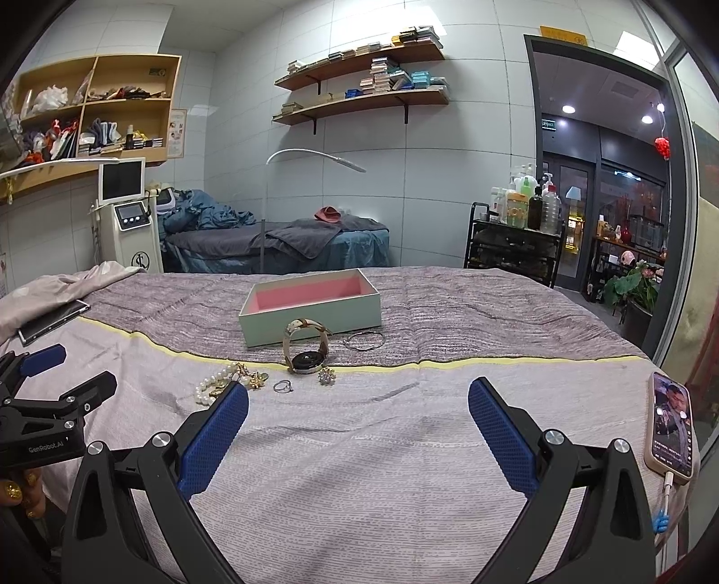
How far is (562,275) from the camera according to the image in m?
3.367

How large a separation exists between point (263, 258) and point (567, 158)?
4.442 m

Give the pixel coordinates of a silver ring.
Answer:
(283, 385)

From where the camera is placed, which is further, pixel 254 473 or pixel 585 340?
pixel 585 340

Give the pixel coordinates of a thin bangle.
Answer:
(364, 340)

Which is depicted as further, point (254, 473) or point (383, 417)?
point (383, 417)

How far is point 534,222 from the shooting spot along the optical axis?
0.814 meters

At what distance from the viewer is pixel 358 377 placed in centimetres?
28.5

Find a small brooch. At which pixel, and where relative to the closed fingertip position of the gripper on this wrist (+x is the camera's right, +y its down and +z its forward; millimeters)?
[326,376], offset (-35, 41, 152)

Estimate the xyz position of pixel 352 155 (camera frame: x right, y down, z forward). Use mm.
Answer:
(-45, -936, 1576)

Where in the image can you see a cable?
(668,490)

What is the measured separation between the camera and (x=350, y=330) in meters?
0.389

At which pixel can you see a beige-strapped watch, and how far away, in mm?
(305, 346), 362 mm

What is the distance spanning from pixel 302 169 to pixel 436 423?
6.470 feet

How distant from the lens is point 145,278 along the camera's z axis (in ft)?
2.194

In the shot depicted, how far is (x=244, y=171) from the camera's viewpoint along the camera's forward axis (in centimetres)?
213.0

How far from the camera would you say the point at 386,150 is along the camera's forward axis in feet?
4.780

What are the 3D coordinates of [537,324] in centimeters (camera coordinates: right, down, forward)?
(31.2, 3.8, 40.9)

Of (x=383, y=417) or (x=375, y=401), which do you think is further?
(x=375, y=401)

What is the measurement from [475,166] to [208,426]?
153.1 cm

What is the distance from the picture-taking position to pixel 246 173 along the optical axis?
6.925ft

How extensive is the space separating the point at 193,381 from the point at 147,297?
1.411ft
